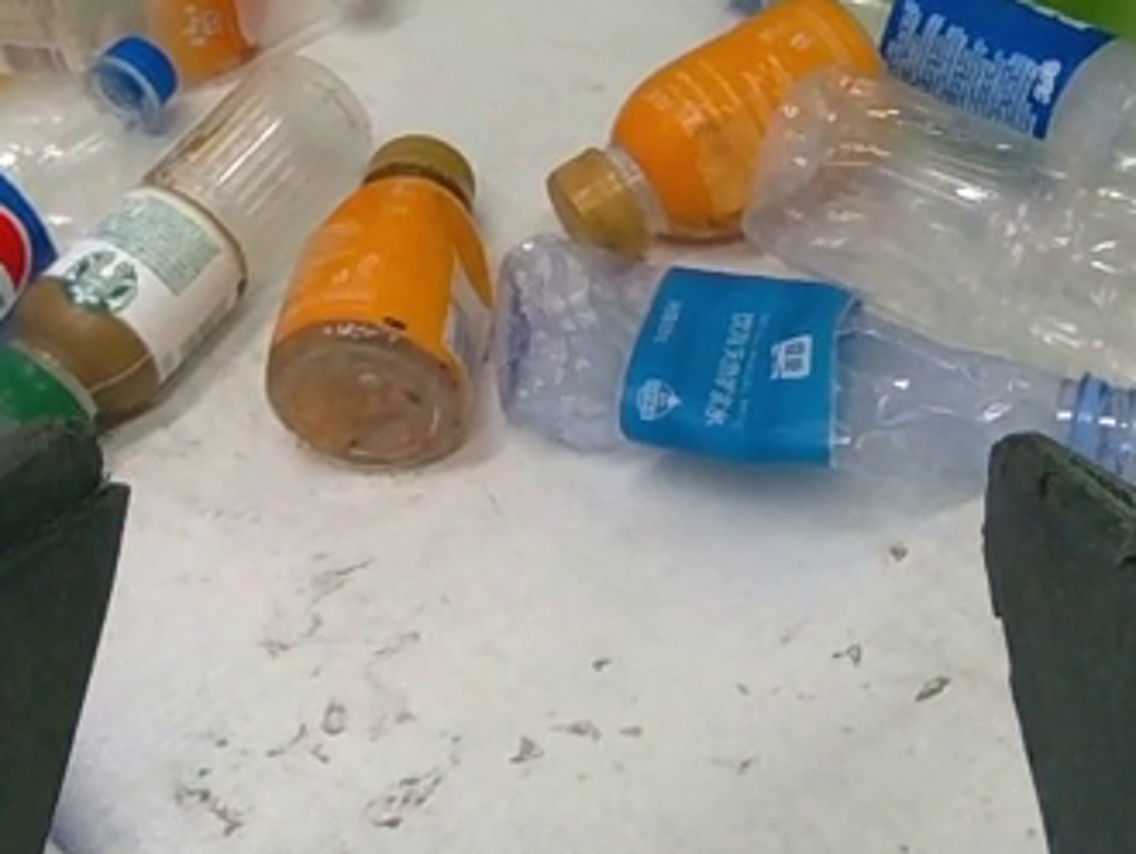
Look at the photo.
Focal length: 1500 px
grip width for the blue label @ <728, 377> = 62 mm
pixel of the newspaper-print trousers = newspaper-print trousers not visible
